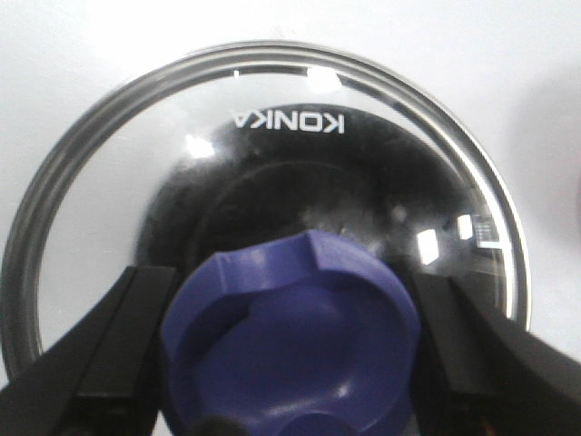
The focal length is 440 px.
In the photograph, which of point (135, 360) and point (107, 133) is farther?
point (107, 133)

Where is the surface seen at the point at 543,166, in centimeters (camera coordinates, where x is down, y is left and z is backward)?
(-2.1, -17.1, -30.5)

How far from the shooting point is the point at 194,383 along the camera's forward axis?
93 millimetres

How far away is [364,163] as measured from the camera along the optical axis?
0.203 meters

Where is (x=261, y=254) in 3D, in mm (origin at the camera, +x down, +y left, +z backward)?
(11, 6, -90)

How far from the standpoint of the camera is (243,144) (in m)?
0.200

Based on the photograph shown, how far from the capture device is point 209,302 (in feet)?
0.277

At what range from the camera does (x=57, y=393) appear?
0.219ft

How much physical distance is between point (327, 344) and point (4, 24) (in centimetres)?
33.1

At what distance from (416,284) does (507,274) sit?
123mm

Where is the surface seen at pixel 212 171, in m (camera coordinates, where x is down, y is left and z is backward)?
(-0.012, 0.035, -0.199)

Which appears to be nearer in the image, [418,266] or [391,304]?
[391,304]

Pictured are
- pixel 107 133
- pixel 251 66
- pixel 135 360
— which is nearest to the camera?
pixel 135 360

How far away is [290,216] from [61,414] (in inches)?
5.44

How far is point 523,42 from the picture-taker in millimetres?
313

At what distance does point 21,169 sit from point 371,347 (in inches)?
11.34

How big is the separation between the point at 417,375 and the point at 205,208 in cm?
12.6

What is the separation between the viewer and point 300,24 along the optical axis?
311 millimetres

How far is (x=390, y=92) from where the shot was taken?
0.209 metres

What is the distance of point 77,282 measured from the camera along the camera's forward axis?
27.9 cm

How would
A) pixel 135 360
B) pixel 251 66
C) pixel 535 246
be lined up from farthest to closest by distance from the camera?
1. pixel 535 246
2. pixel 251 66
3. pixel 135 360

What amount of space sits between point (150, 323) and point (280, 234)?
111 mm

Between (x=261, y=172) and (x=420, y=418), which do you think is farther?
(x=261, y=172)
